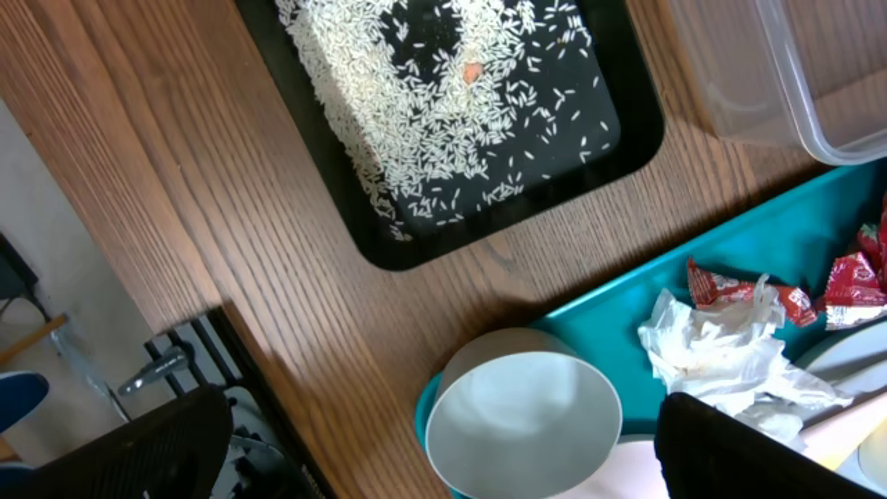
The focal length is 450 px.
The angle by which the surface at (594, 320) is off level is 1°.
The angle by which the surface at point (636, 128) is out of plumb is 13°.
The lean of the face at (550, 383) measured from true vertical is 79°.
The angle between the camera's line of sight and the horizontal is 77°.
